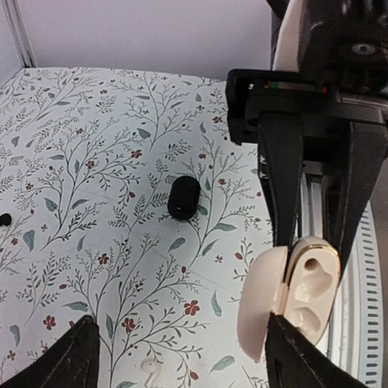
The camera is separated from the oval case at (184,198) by 14 inches.
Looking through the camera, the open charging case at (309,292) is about 4 inches away.
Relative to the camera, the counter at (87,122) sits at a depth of 19 inches.
